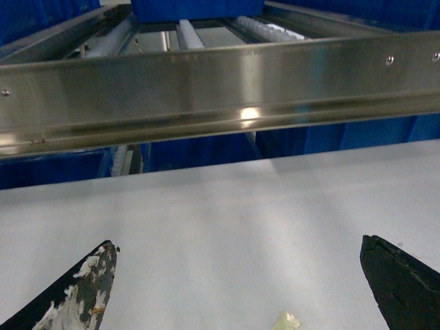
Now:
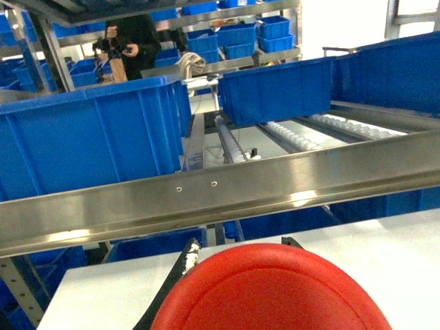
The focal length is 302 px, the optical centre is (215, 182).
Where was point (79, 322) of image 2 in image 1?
out of view
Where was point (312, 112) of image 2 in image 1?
[238, 13]
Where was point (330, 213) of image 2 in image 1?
[252, 144]
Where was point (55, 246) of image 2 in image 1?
out of view
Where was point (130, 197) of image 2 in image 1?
out of view
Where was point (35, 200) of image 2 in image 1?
out of view
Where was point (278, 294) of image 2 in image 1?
moved
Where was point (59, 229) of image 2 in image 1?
out of view
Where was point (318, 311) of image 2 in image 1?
on the gripper
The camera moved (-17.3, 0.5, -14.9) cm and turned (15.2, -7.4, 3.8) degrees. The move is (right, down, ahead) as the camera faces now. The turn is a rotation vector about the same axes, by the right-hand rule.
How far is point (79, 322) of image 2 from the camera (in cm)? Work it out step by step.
Same point in image 1: out of view, so can't triangulate
Depth ≈ 47.8 cm
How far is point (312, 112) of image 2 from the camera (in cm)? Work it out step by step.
Same point in image 1: (238, 13)
Lens distortion: small
Without the rotation = (238, 13) rotated by (-15.2, 7.4, -3.8) degrees = (266, 103)
Shift in x = 266 - 312 = -46 px
Pixels from centre = 266 - 215 = 51 px
Depth = (focal length · move right - pixels from centre · move ahead) / shift = (302 · (-17.3) - 51 · (-14.9)) / (-46) = (-5224.6 - (-759.9)) / (-46) = -4464.7 / (-46) = 97.1 cm
